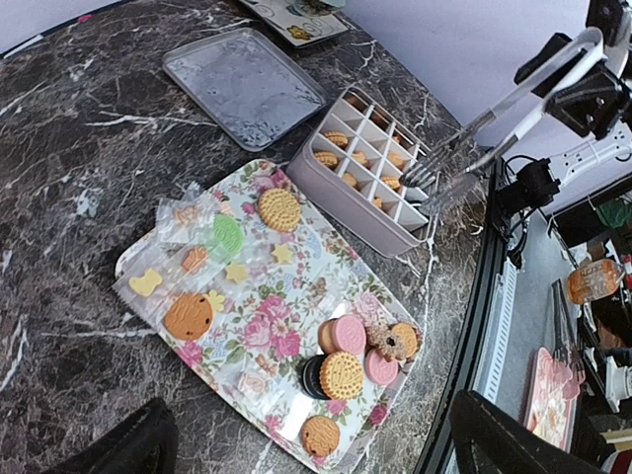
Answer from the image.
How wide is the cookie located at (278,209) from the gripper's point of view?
about 4.9 cm

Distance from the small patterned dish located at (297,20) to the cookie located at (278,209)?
about 41.8 cm

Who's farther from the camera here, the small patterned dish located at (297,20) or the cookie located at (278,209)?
the small patterned dish

